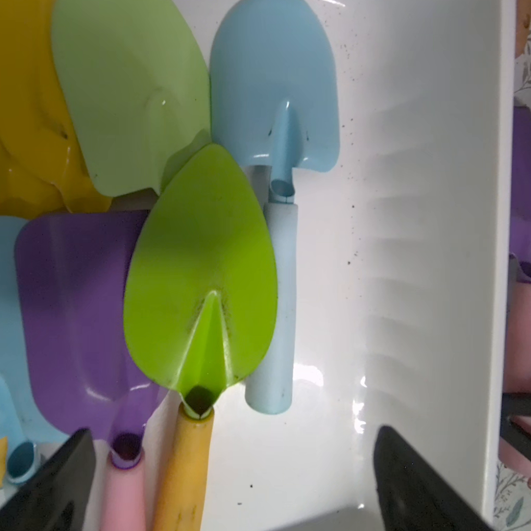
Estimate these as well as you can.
**Question:** To blur out the yellow handle at pixel column 183, row 485 for privacy, which half of the image should I blur, left or right?
**Answer:** left

**Question:** If a grasp were aimed at the exact centre of this view, on which side of the yellow handle at pixel column 183, row 485 would the gripper close, right or left?
**Answer:** right

